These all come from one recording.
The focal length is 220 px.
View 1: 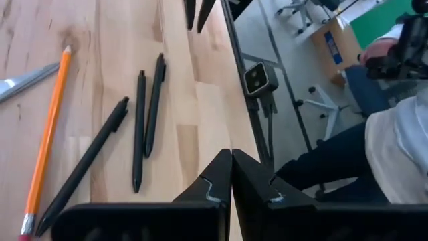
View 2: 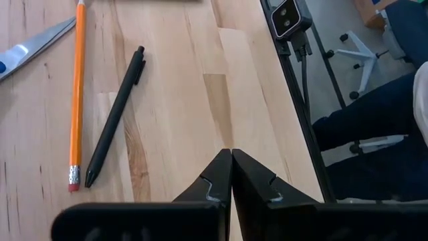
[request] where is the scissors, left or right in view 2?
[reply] left
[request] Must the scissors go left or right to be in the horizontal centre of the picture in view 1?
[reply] right
